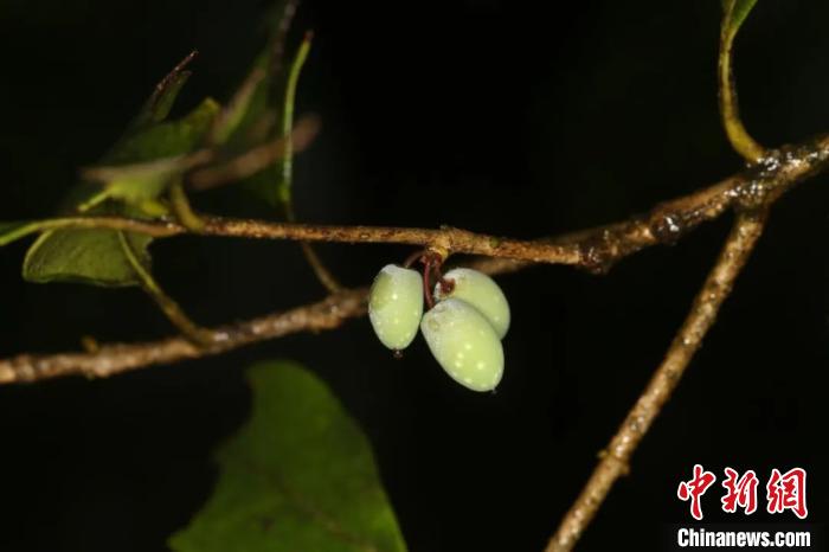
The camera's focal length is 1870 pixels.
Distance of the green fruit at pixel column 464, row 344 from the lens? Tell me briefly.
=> Roughly 27.2 cm from the viewpoint.
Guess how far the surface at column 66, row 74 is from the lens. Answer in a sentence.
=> The depth is 39.5 cm.
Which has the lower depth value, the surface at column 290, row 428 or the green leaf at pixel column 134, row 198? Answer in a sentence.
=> The nearer one is the green leaf at pixel column 134, row 198.
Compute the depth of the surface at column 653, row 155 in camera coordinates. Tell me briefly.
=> 37.5 cm or so.
